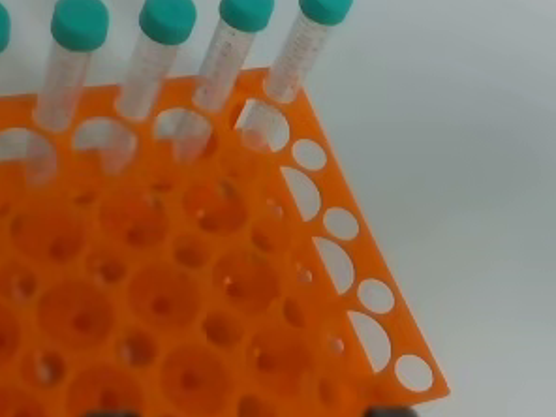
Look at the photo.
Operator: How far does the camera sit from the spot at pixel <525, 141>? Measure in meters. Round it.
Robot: 0.65
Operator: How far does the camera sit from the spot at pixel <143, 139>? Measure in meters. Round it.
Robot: 0.49
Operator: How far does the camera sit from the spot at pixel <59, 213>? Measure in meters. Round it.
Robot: 0.47
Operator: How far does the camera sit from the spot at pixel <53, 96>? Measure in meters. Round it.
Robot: 0.46
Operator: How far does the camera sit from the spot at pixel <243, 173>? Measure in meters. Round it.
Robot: 0.51
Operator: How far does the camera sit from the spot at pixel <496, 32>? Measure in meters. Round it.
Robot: 0.70
